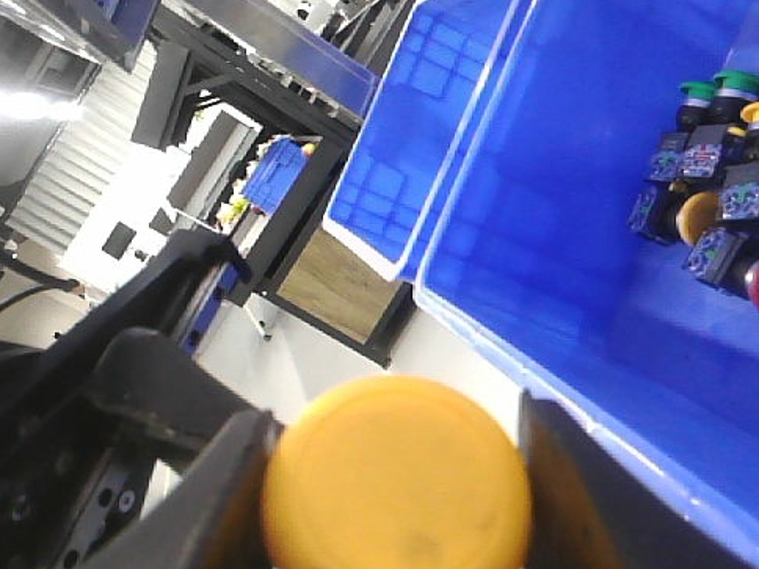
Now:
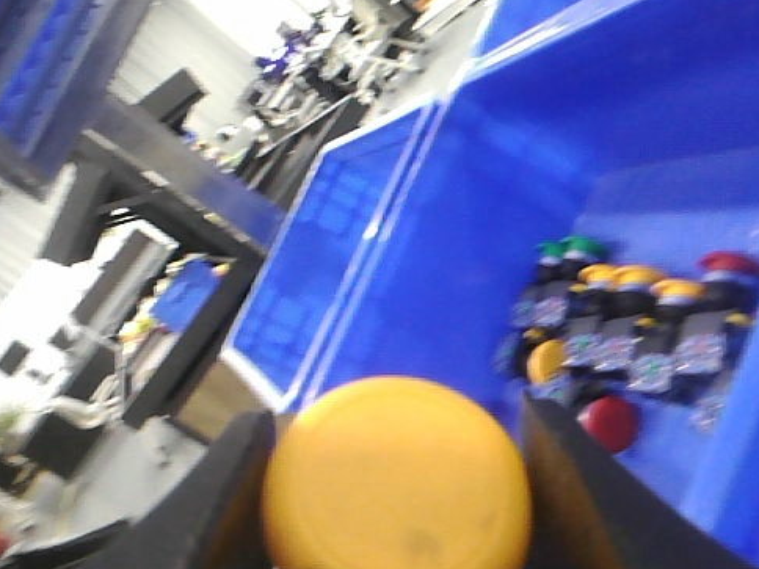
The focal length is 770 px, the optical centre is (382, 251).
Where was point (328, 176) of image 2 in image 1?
[421, 32]
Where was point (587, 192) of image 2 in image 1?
[741, 19]
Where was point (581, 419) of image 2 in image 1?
[742, 281]
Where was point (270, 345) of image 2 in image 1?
[369, 216]
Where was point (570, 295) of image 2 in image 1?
[726, 139]
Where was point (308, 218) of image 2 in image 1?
[402, 80]
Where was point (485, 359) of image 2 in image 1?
[621, 217]
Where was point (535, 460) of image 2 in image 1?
on the gripper
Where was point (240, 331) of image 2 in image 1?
[337, 202]
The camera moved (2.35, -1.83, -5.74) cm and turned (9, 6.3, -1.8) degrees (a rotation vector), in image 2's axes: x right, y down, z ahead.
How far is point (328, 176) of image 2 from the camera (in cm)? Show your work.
In image 1: (421, 32)
Lens distortion: small
Without the rotation = (421, 32) rotated by (-9, -6.3, 1.8) degrees = (341, 158)
Parallax in y = 158 − 176 = -18 px
Pixels from centre = 158 − 251 = -93 px
Depth = (focal length × move down − pixels from centre × move ahead) ÷ parallax = (770 × (-1.83) − (-93) × (-5.74)) ÷ (-18) = (-1409.1 − 533.82) ÷ (-18) = -1942.92 ÷ (-18) = 107.9 cm
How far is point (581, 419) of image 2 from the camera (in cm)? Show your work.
In image 1: (742, 281)
Lens distortion: small
Without the rotation = (742, 281) rotated by (-9, -6.3, 1.8) degrees = (646, 410)
Parallax in x = 646 − 581 = 65 px
Pixels from centre = 646 − 382 = 264 px
Depth = (focal length × move right − pixels from centre × move ahead) ÷ parallax = (770 × 2.35 − 264 × (-5.74)) ÷ 65 = (1809.5 − (-1515.36)) ÷ 65 = 3324.86 ÷ 65 = 51.2 cm
